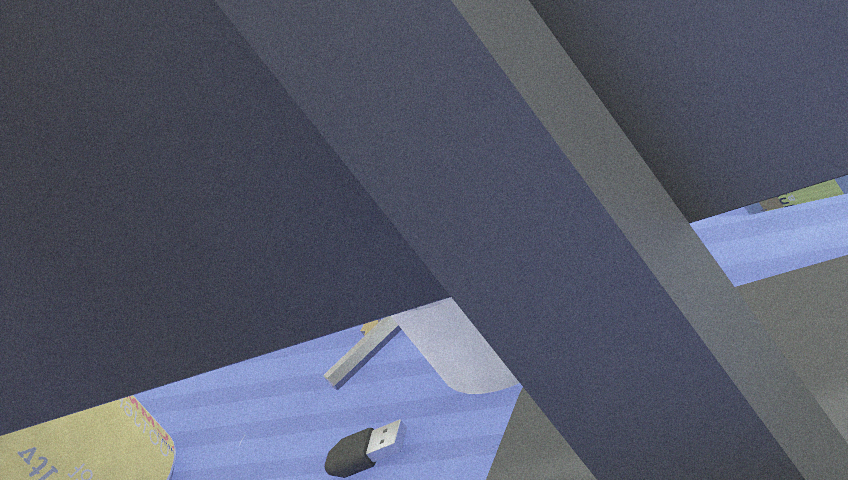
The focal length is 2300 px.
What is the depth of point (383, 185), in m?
0.564
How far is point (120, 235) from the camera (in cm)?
64.7
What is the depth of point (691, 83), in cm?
54.7
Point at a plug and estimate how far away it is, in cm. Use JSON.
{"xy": [365, 449], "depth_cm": 77.5}
